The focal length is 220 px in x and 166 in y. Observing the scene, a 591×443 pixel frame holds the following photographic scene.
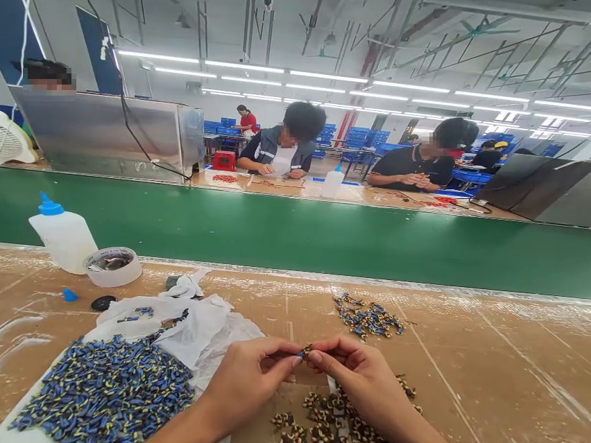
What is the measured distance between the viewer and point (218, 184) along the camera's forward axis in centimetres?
107.7

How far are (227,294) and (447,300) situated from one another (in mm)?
473

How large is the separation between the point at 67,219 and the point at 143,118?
28.95 inches

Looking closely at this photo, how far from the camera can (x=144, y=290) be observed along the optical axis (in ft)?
1.179

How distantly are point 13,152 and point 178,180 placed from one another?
80.2cm

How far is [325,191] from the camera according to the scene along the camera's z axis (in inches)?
44.20

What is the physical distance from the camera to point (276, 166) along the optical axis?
5.646 ft

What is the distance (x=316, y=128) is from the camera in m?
1.239

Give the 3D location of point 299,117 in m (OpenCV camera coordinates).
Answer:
(0.011, -0.671, 1.118)

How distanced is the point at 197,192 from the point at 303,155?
2.544ft

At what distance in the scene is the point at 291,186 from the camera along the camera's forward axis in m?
1.267

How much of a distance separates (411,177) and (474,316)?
4.023 ft

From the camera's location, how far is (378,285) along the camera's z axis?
52.1 cm

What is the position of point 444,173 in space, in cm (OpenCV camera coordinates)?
(103.6, -44.6, 175.2)

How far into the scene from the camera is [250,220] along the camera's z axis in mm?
1039

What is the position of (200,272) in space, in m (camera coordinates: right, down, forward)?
(-0.203, 0.143, 0.437)

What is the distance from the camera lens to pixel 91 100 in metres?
0.714
